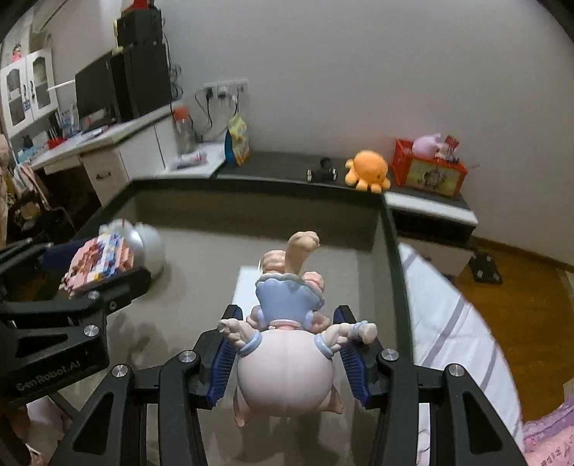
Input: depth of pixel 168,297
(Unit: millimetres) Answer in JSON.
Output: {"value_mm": 174}
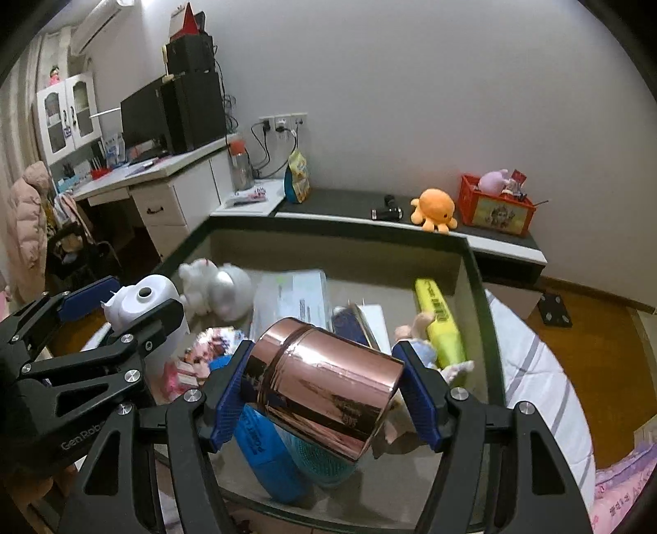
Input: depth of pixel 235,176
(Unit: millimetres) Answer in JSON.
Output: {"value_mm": 1102}
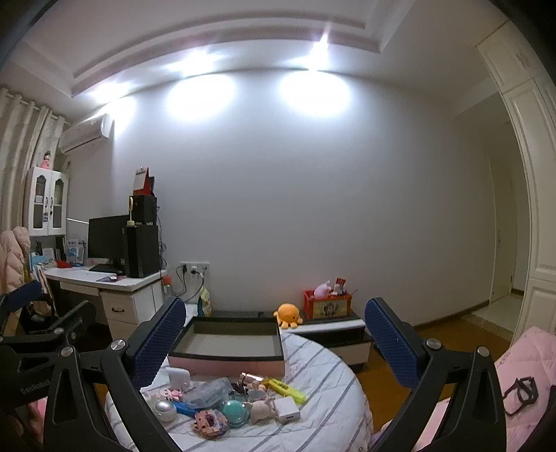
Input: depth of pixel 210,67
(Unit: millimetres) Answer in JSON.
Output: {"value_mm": 1439}
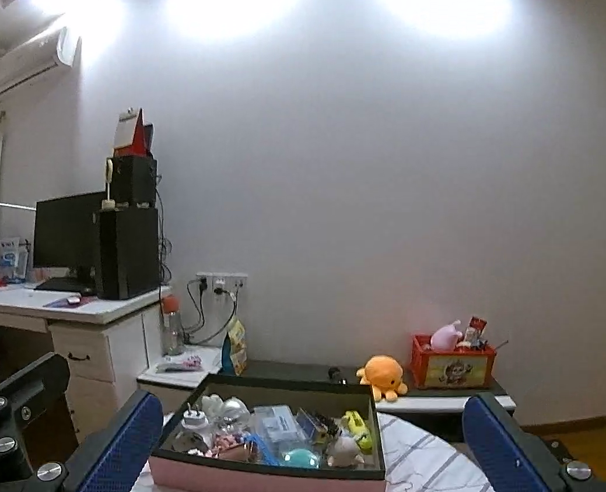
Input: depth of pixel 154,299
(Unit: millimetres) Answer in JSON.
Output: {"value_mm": 1388}
